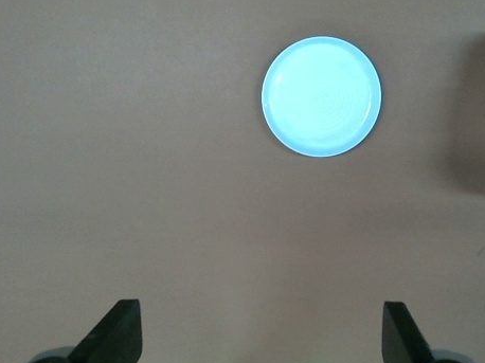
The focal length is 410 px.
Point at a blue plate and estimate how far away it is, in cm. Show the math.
Position in the image: (322, 85)
Endpoints: (321, 37), (321, 156)
Size in the image = 156 - 37 = 119 px
Actual size ≈ 18.4 cm
Distance from the camera = focal length × actual size / size in the image = 410 × 18.4 / 119 = 63.4 cm
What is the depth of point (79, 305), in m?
0.742
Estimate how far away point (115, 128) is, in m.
0.682
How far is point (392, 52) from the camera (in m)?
0.641
